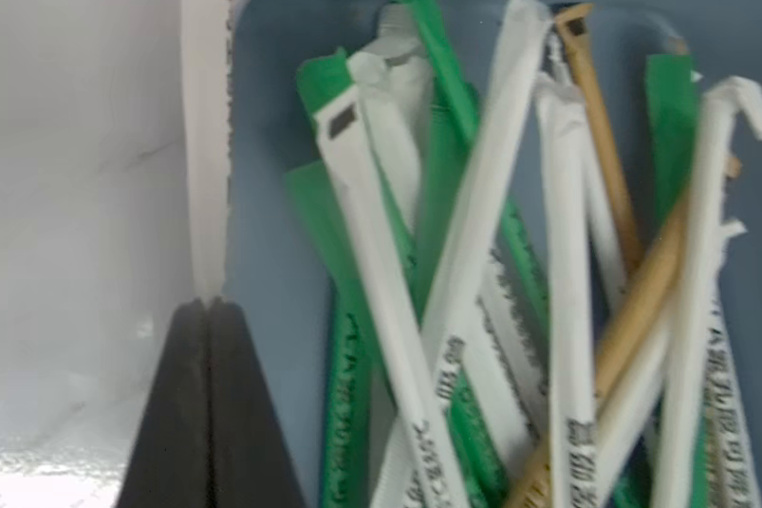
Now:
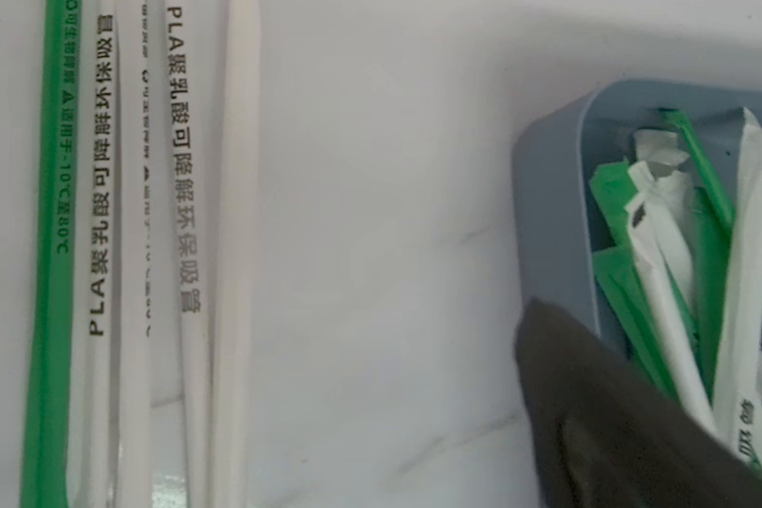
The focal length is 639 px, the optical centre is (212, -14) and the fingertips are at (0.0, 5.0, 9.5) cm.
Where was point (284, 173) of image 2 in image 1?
out of view
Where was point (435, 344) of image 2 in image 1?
[81, 295]
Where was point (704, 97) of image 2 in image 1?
out of view
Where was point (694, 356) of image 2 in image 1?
[405, 284]
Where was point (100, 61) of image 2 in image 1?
out of view
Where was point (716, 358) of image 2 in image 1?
[431, 286]
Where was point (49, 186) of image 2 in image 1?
out of view
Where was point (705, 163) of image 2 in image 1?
[439, 50]
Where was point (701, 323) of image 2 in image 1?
[421, 244]
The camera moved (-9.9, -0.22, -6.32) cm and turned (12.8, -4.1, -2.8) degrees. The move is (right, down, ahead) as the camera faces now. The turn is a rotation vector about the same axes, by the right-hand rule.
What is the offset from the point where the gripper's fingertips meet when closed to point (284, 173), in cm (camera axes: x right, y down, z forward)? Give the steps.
Same point in image 1: out of view, so can't triangulate
Depth: about 21.3 cm
Right of the camera: about 2.4 cm
Down from the camera: about 5.8 cm
From the fingertips = (right, down, depth) - fingertips = (2.4, 5.8, 21.3) - (0.0, 5.0, 9.5) = (2.4, 0.8, 11.8) cm
Between the fingers? no
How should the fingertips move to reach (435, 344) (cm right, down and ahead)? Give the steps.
Same point in image 1: (81, 295)
Lens distortion: small
Without the rotation = (81, 295) rotated by (-12.8, 4.1, 2.8) degrees = (92, 483)
Shift in x = 92 - 435 = -343 px
Pixels from centre = 92 - 212 = -120 px
Depth = (focal length * move right - pixels from centre * move ahead) / shift = (639 * (-9.9) - (-120) * (-6.32)) / (-343) = (-6326.1 - 758.4) / (-343) = -7084.5 / (-343) = 20.7 cm
Right of the camera: about 7.2 cm
Down from the camera: about 10.9 cm
From the fingertips = (right, down, depth) - fingertips = (7.2, 10.9, 20.7) - (0.0, 5.0, 9.5) = (7.2, 5.9, 11.2) cm
Between the fingers? no
